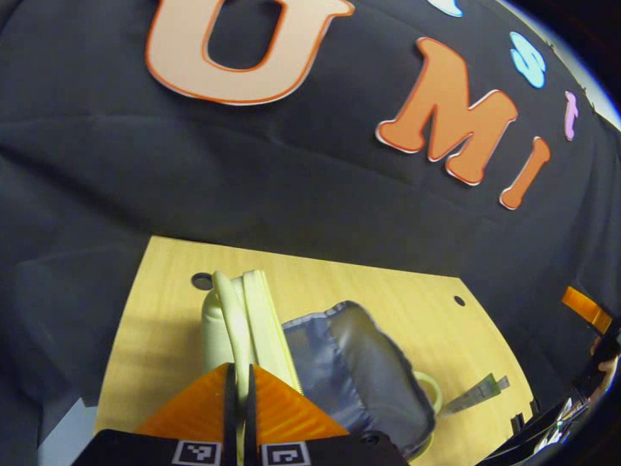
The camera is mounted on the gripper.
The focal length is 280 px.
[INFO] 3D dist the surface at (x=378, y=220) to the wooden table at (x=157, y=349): 58.5 cm
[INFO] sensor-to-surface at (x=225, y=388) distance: 10.2 cm
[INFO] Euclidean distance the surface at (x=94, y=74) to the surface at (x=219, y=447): 52.8 cm
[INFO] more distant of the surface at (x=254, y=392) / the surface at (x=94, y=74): The surface at (x=94, y=74)
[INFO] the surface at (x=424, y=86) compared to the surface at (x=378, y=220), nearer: The surface at (x=424, y=86)
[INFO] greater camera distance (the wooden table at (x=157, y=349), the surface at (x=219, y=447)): The wooden table at (x=157, y=349)
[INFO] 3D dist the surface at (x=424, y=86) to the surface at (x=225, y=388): 57.2 cm
